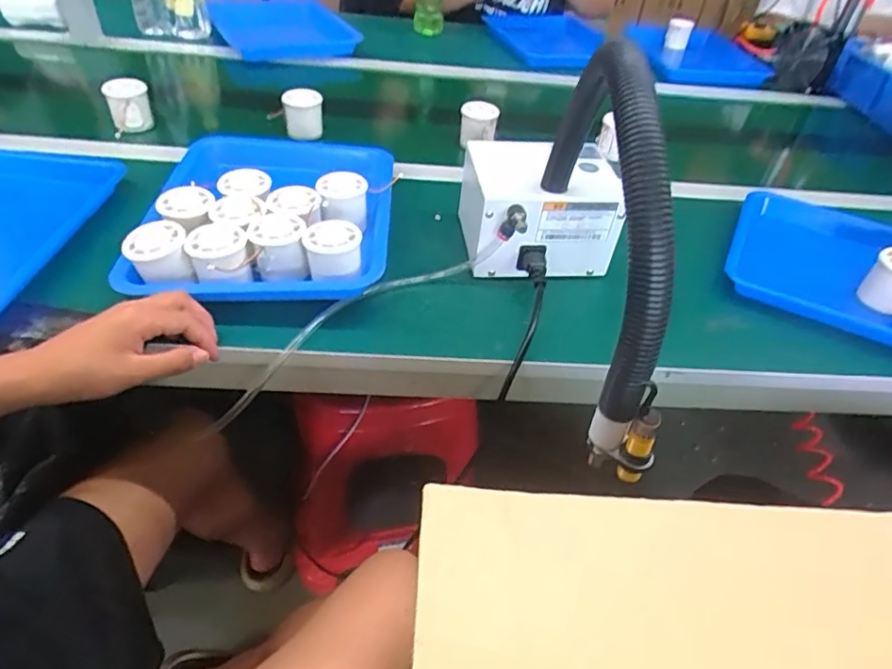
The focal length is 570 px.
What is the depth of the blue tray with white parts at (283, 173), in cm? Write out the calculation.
Edge pixels: (119, 254), (384, 272)
True size ≈ 31.4 cm
Apparent size = √((384 − 119)² + (272 − 254)²) = 266 px
Distance = focal length × true size ÷ apparent size = 570 × 31.4 ÷ 266 = 67.3 cm
